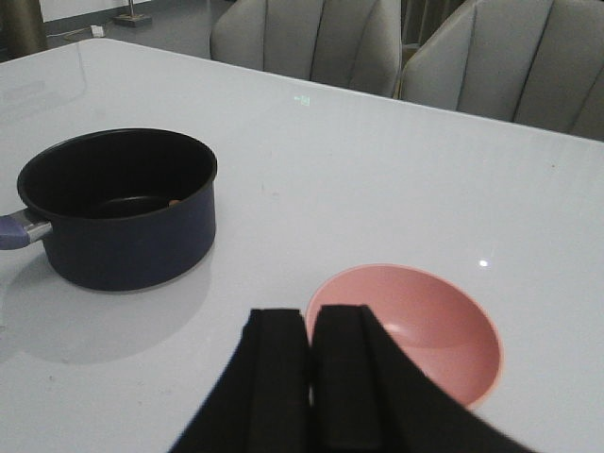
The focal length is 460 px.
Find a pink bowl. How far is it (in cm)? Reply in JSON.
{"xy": [435, 323], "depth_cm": 37.0}
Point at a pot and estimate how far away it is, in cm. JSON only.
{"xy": [118, 200], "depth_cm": 52.4}
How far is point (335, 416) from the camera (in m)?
0.079
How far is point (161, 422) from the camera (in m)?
0.319
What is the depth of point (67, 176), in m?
0.468
